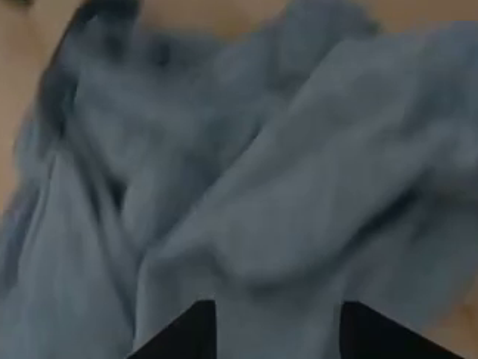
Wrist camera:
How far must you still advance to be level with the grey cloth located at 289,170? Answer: Close to 5.5 cm.
